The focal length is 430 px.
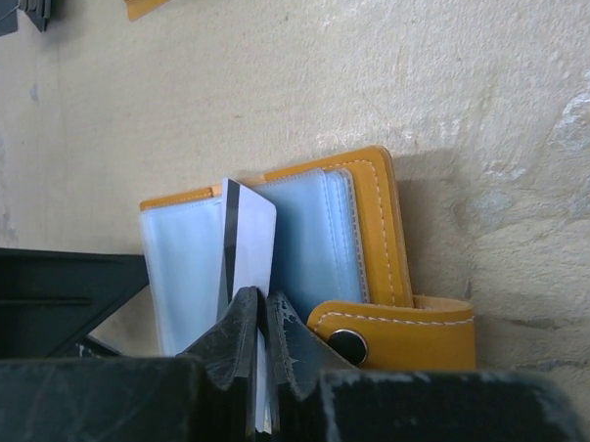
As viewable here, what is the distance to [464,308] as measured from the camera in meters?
0.101

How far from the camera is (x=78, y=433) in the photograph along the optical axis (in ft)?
0.094

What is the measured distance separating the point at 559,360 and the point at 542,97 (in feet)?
0.217

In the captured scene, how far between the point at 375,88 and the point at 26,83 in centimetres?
30.4

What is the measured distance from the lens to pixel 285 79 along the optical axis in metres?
0.157

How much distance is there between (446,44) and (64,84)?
0.839 ft

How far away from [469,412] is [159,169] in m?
0.205

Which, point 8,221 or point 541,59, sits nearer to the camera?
point 541,59

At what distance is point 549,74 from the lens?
0.105 metres

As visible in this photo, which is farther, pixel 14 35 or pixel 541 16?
pixel 14 35

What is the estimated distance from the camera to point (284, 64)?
6.13 inches

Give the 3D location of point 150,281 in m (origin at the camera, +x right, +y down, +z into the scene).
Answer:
(-0.074, 0.031, 0.212)

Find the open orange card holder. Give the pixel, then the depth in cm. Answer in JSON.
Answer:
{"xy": [388, 227], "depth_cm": 11.5}

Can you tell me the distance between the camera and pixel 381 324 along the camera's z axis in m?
0.102

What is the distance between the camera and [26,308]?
0.185m

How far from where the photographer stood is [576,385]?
109 mm

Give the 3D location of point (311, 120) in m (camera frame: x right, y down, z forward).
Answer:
(0.006, -0.035, 0.151)

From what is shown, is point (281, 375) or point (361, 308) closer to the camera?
point (281, 375)
